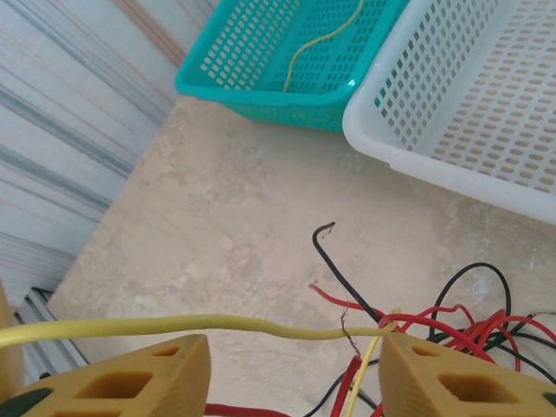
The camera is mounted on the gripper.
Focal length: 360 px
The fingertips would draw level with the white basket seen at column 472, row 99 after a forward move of 314 millimetres.
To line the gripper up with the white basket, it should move 177 millimetres to the right and 17 millimetres up.
